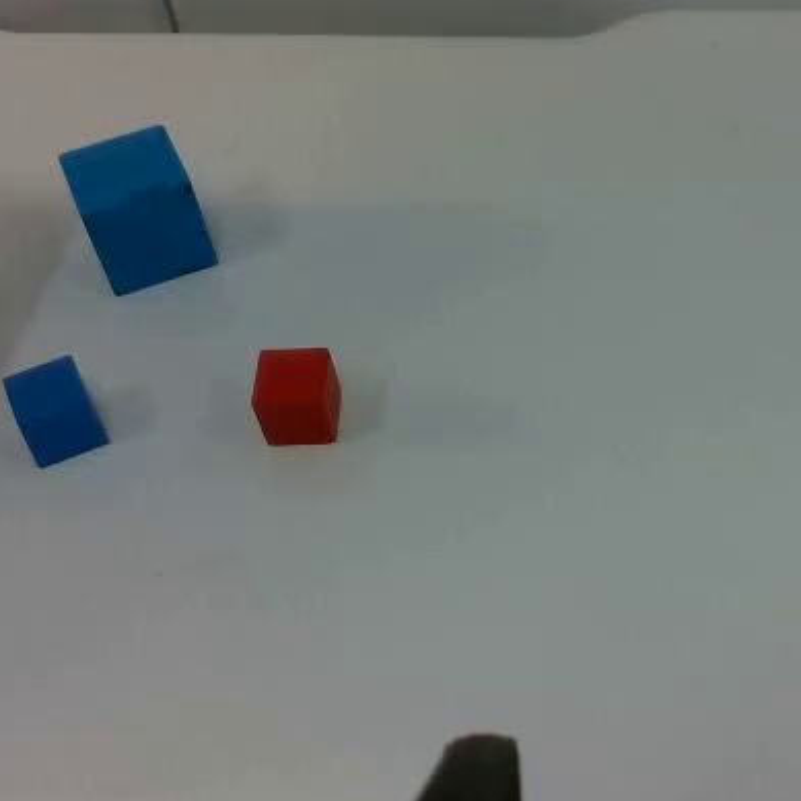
To grasp the red block at (x=297, y=396), the gripper must open about 0.039 m.
The distance from the camera to the large blue block at (x=138, y=206) comes out to 0.562 m.
The straight-line distance between the small blue block at (x=58, y=410) and the red block at (x=297, y=396) is 0.095 m.
